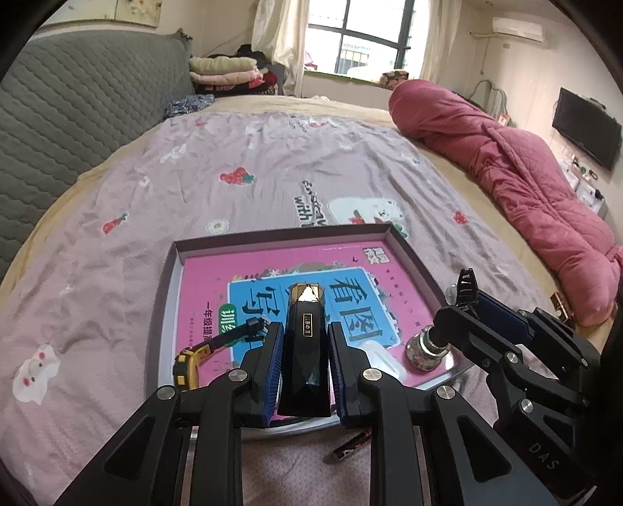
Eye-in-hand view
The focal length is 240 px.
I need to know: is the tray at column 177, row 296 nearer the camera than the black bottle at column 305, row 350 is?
no

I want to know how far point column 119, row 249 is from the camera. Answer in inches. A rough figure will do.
11 inches

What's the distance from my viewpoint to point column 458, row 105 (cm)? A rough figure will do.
64 centimeters

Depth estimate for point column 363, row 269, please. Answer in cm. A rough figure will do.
30 centimeters

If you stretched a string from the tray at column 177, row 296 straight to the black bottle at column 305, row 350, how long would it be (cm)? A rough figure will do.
20 centimeters

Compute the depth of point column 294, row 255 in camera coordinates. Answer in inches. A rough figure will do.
12 inches

